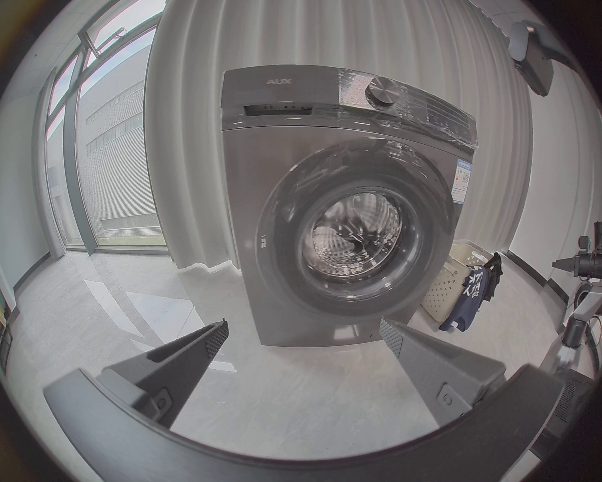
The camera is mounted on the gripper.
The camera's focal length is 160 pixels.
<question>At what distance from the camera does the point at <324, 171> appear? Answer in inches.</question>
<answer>10.7in</answer>
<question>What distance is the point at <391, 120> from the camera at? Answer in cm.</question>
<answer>23.8cm</answer>
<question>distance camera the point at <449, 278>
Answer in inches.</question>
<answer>22.6in</answer>
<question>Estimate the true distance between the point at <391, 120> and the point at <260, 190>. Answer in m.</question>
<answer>0.289m</answer>
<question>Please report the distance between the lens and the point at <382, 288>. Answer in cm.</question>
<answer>42.5cm</answer>
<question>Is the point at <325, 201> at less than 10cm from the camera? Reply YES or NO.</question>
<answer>NO</answer>
